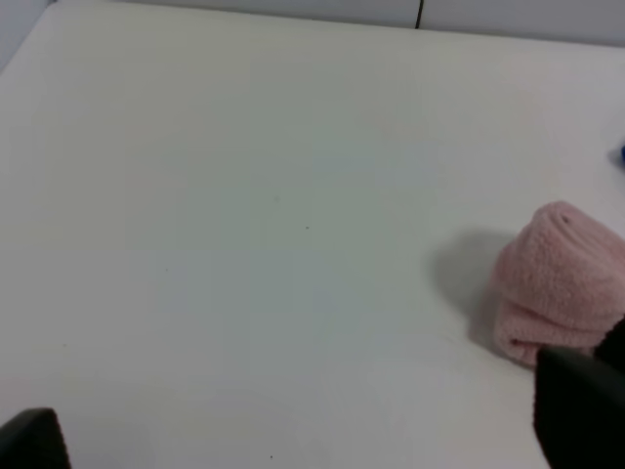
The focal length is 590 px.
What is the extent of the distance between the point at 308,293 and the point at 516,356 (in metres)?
0.15

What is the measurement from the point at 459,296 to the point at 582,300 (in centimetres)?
10.8

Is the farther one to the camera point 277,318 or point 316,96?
point 316,96

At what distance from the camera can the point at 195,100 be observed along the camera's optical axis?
0.59 meters

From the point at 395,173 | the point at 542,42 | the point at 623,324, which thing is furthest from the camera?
the point at 542,42

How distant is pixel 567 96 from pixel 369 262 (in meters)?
0.30

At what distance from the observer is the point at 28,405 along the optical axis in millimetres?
381

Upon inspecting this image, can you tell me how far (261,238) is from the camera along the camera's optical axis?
0.48 metres

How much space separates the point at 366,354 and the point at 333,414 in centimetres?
5.0

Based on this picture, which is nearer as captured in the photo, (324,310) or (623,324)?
(623,324)

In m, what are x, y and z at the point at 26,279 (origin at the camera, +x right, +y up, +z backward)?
(-0.211, -0.036, -0.444)

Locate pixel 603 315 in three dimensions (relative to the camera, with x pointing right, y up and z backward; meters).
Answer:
(0.169, -0.049, -0.348)

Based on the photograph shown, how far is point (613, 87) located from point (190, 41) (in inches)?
17.72

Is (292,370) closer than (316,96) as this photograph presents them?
Yes

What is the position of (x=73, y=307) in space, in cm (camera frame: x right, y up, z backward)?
(-17.1, -5.5, -43.0)

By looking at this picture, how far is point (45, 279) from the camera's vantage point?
1.459ft

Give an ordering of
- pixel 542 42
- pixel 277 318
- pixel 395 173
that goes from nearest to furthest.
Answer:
pixel 277 318
pixel 395 173
pixel 542 42

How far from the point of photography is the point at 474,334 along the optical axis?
1.397ft

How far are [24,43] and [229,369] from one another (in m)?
0.46

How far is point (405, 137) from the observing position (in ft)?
1.85

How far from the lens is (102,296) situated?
1.432 ft

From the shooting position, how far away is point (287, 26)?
0.68 meters

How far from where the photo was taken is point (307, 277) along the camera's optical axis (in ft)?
1.49
